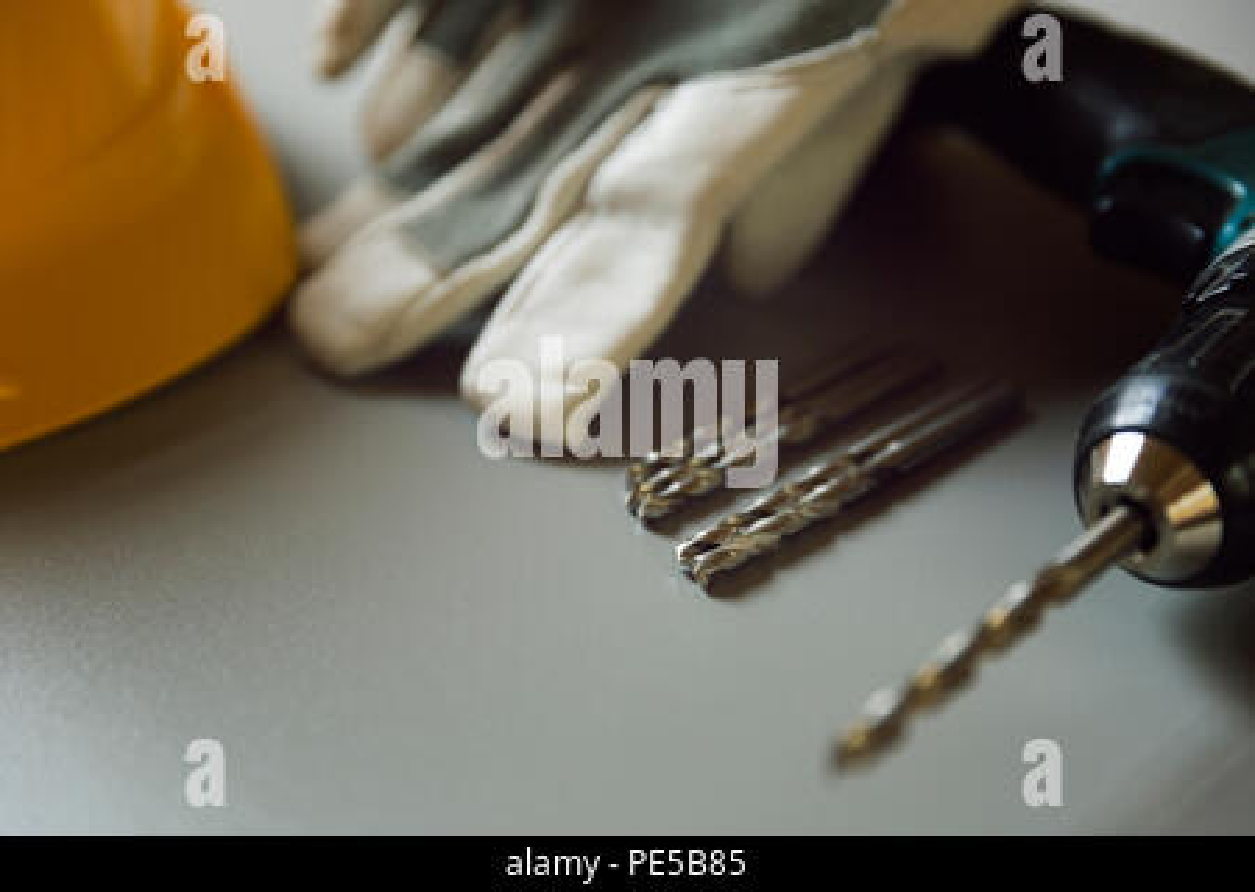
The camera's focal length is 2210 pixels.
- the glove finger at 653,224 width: 3.3 centimeters
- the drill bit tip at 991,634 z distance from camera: 41.6 centimeters
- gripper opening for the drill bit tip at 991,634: 0.7 centimeters
